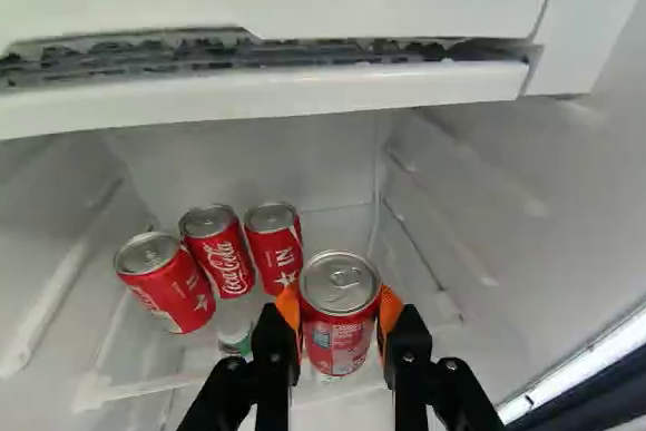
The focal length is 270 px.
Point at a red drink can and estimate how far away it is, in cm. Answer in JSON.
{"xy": [339, 346], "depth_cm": 14.6}
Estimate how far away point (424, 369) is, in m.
0.124
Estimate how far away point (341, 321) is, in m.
0.133
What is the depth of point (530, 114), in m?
0.183
